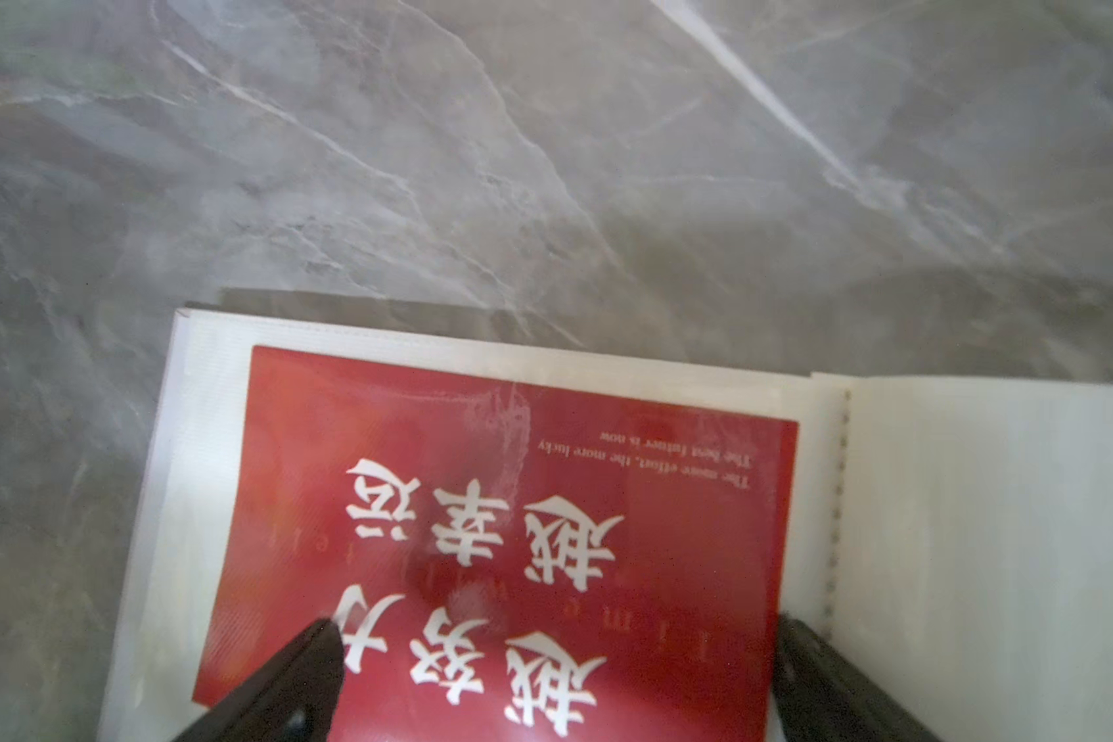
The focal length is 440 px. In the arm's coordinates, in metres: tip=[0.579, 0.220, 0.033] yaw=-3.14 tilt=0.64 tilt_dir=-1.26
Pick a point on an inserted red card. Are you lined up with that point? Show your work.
Inserted red card: at (531, 543)
Spot straight below the gripper: (563, 631)
Gap right in the image ≈ -0.008 m
Gap up in the image ≈ 0.018 m
Image right, in the arm's axes = (cos(yaw), sin(yaw)) = (cos(-3.14), sin(-3.14)) = (-1.000, -0.002)
Image up, in the arm's axes = (-sin(yaw), cos(yaw)) = (0.002, -1.000)
Move = gap right × image right + gap up × image up = -0.008 × (-1.000, -0.002) + 0.018 × (0.002, -1.000) = (0.008, -0.018) m
Target = tip + move = (0.579, 0.220) + (0.008, -0.018) = (0.587, 0.202) m
Length of the move = √(0.008² + (-0.018)²) = 0.01970 m
Lined up (within 0.02 m)? 0.01970 < 0.02, so yes
